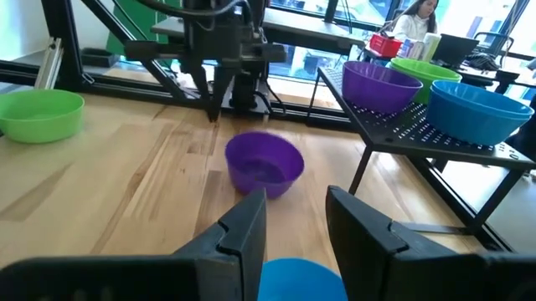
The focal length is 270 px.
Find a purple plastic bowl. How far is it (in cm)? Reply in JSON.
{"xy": [265, 159], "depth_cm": 45.8}
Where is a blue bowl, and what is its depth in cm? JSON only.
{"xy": [471, 124], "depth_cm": 33.4}
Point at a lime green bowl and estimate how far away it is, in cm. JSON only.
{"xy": [39, 112], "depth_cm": 46.4}
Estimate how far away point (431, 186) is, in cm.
50.2
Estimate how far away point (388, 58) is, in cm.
211.4
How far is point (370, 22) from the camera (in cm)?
307.0
